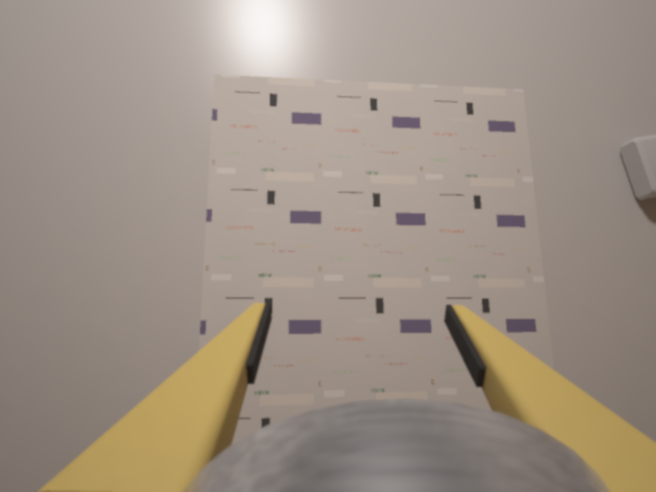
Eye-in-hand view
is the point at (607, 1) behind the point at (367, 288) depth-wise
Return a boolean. True
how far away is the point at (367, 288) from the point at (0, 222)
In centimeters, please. Somewhere around 21.6 cm.
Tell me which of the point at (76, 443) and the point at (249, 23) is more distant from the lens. The point at (249, 23) is further.
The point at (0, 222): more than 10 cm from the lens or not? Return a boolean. True
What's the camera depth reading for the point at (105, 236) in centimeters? Its depth is about 23.1 cm.
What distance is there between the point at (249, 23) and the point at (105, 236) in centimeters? ~16.7 cm
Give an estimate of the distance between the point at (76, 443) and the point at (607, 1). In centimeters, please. ~45.5 cm
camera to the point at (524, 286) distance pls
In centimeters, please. Estimated at 24.7 cm.
